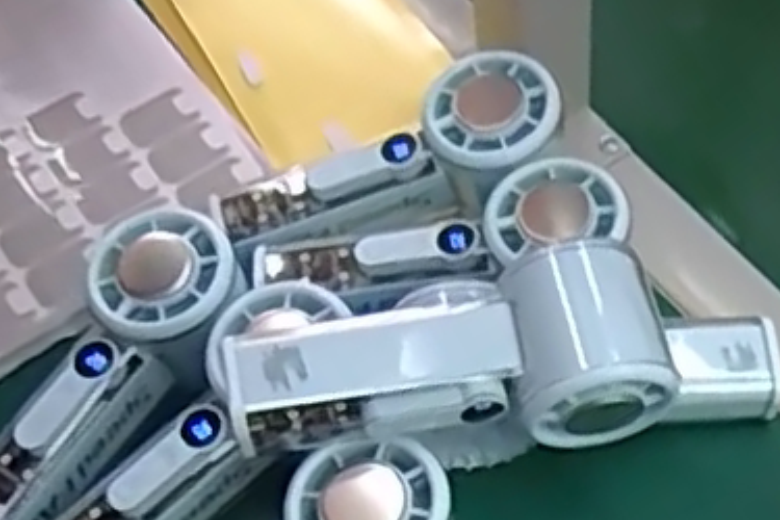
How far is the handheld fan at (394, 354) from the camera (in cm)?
41.8
